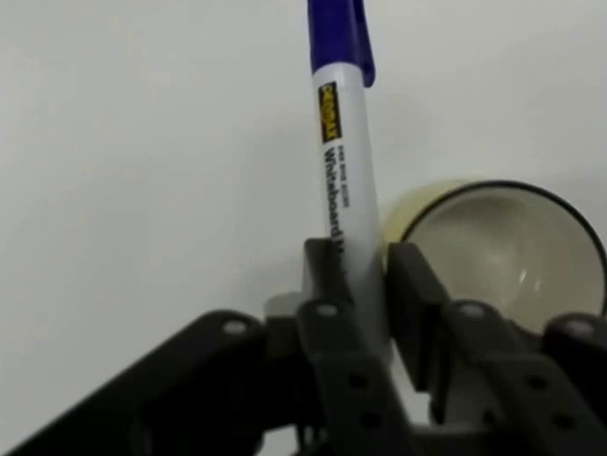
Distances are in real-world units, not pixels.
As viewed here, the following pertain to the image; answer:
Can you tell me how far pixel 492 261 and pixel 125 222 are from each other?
21.1cm

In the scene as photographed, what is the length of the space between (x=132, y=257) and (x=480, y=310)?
28.4 cm

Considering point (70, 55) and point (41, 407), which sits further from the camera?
point (41, 407)

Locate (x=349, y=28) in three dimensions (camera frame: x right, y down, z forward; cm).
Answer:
(1.3, -6.0, 19.4)

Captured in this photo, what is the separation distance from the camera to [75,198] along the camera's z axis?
37.6cm

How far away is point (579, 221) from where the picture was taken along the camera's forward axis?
0.28 meters

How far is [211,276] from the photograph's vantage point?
0.38 meters

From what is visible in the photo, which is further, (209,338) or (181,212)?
(181,212)

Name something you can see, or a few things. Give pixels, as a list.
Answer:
- clip (365, 51)

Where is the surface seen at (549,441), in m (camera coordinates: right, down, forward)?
(0.032, 0.028, 0.089)

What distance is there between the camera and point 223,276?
382 mm

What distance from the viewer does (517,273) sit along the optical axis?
36.4 cm

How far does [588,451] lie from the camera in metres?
0.09

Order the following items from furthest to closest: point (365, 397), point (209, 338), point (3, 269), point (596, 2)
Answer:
point (3, 269) > point (596, 2) > point (209, 338) > point (365, 397)

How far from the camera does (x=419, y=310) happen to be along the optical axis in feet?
0.46

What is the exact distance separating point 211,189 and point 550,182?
0.19m

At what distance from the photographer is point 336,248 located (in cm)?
17.0

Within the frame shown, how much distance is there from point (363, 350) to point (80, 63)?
1.010 ft
